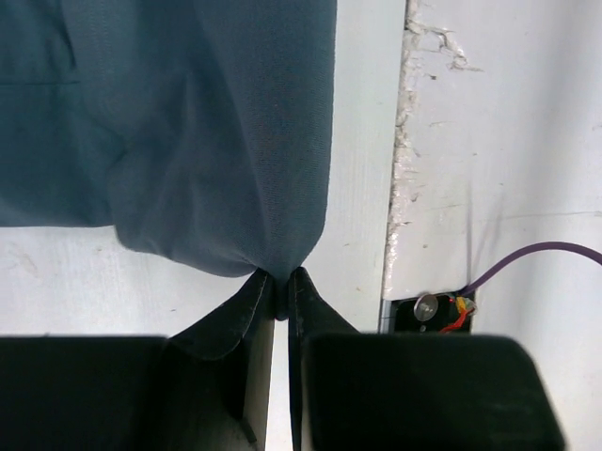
The z-distance from the camera to the spot at (x=447, y=176) is 357 mm.
Comparing the spot at (x=429, y=144) with the spot at (x=186, y=278), the object at greater depth is the spot at (x=429, y=144).
Of the spot at (x=89, y=236) and the spot at (x=438, y=324), the one in front from the camera's view is the spot at (x=89, y=236).
The spot at (x=438, y=324) lies at a distance from the spot at (x=150, y=22) of about 373 mm.
In this image, the depth of the spot at (x=203, y=302) is roughly 299 mm.
The spot at (x=150, y=22) sits 229 mm from the camera.
The spot at (x=447, y=176) lies at a distance from the spot at (x=203, y=302) of about 256 mm.
